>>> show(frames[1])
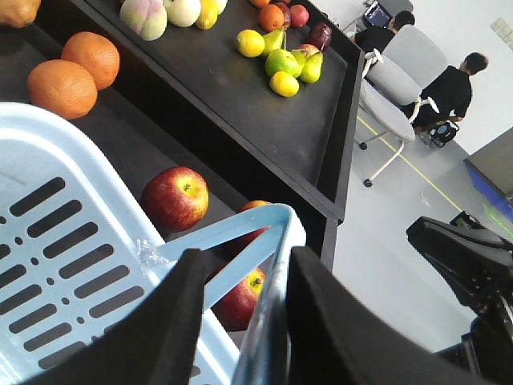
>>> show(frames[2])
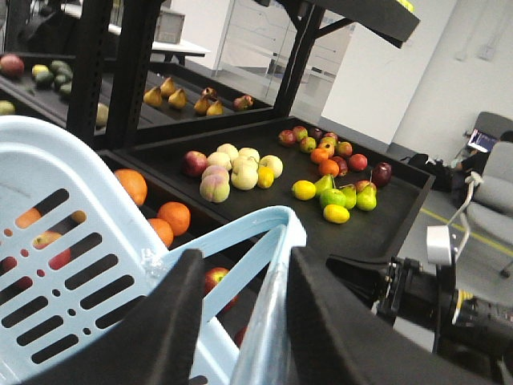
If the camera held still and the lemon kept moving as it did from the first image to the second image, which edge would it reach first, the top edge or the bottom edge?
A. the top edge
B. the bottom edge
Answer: B. the bottom edge
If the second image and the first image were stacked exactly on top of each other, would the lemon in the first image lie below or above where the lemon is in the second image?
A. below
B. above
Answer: B. above
